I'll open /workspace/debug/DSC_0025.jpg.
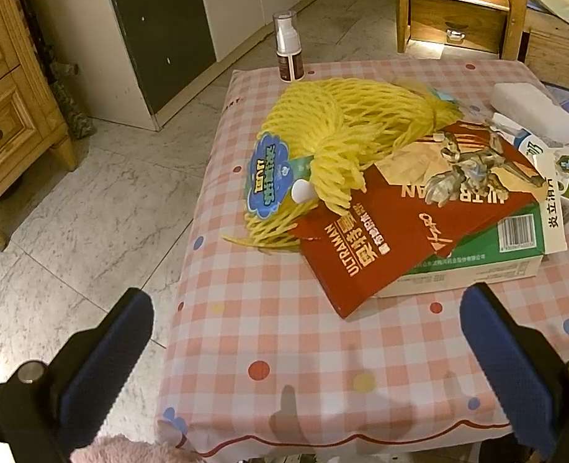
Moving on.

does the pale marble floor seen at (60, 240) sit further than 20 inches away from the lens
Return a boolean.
True
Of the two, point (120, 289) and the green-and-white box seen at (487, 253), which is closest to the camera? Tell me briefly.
The green-and-white box seen at (487, 253), it seems.
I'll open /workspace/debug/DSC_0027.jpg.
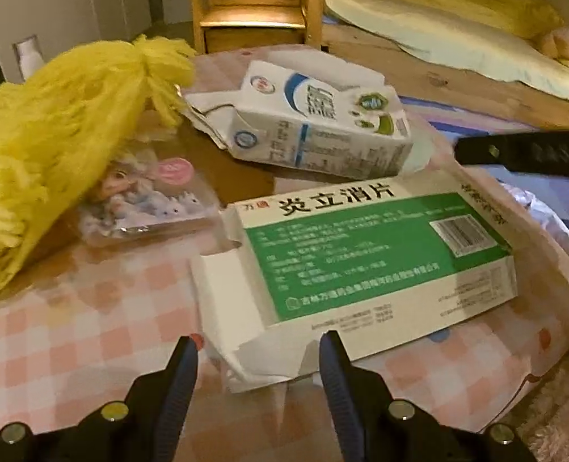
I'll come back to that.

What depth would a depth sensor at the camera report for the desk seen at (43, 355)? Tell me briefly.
It's about 5.2 inches away.
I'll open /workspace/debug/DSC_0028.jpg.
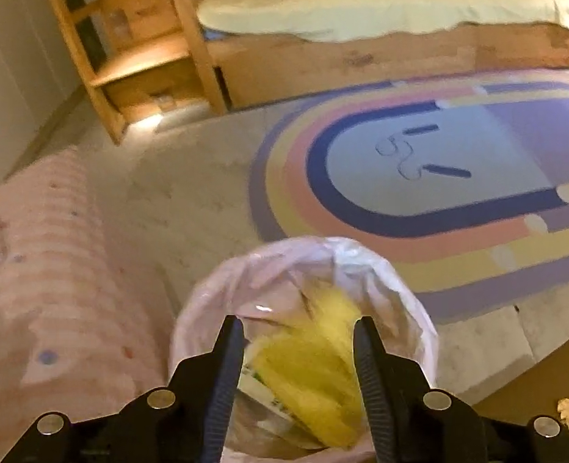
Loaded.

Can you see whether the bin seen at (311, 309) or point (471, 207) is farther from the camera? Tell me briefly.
Point (471, 207) sits farther back.
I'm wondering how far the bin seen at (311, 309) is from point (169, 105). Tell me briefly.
About 48.5 inches.
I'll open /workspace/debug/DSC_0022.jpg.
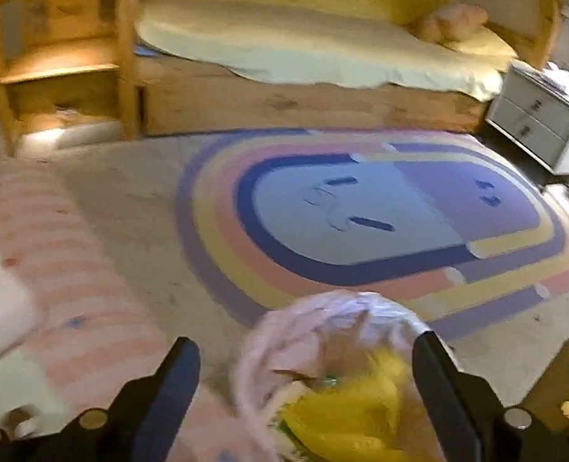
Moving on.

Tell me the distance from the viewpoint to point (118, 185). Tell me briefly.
Roughly 39.9 inches from the viewpoint.
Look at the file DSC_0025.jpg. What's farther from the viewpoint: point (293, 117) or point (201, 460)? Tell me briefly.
Point (293, 117) is further away.
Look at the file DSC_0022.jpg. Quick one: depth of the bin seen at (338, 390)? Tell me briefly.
18.0 inches.
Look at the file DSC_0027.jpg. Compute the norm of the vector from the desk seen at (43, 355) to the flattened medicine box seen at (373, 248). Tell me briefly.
Just about 6.6 inches.
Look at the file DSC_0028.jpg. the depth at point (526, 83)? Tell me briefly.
I'd estimate 43.7 inches.
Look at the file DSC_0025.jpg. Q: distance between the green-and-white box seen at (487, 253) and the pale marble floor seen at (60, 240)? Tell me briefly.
It comes to 41.3 inches.
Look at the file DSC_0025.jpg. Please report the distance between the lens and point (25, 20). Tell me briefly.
Depth: 37.2 inches.
